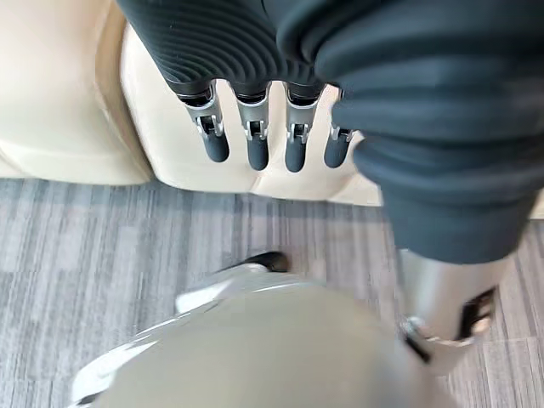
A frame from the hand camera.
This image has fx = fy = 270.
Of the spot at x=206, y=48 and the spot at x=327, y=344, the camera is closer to the spot at x=206, y=48.
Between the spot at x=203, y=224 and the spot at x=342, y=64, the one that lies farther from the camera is the spot at x=203, y=224.
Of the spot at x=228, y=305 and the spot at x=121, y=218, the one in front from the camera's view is the spot at x=228, y=305.
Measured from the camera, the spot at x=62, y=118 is 32.6 cm away.
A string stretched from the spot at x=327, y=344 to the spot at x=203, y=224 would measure 58.4 cm.
